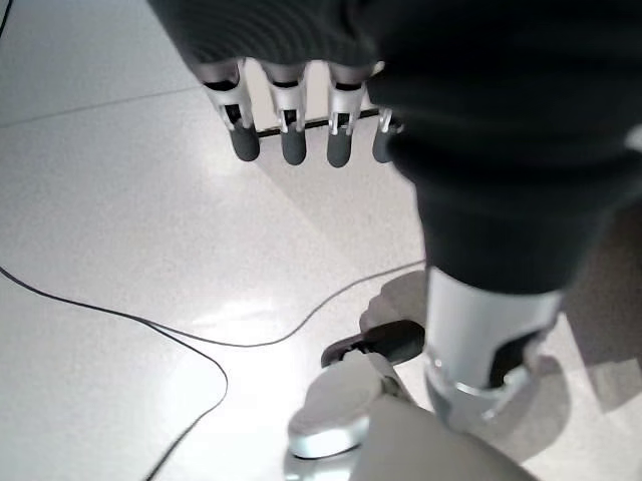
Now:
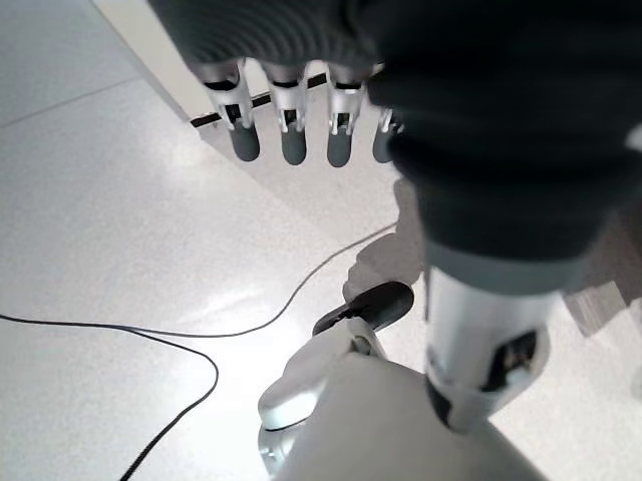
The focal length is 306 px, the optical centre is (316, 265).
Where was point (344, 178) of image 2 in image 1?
[375, 210]
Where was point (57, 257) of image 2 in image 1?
[93, 241]
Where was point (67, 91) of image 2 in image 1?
[131, 90]
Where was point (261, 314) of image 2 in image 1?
[274, 330]
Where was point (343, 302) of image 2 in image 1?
[357, 332]
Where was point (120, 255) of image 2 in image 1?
[152, 249]
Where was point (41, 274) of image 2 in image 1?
[75, 255]
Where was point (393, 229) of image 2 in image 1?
[417, 268]
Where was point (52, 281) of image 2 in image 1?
[84, 263]
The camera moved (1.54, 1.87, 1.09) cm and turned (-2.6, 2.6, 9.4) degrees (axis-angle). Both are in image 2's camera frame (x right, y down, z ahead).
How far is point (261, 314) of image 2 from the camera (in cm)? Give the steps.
In image 1: (274, 330)
Lens distortion: small
With the camera's turn undone = (274, 330) rotated by (2.6, -2.6, -9.4) degrees = (270, 323)
Shift in x = 270 - 261 = 9 px, too small to triangulate
Estimated depth ≈ 58.8 cm
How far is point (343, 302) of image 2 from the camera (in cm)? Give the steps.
In image 1: (357, 332)
Lens distortion: small
With the camera's turn undone = (357, 332) rotated by (2.6, -2.6, -9.4) degrees = (352, 311)
Shift in x = 352 - 343 = 9 px, too small to triangulate
Estimated depth ≈ 58.1 cm
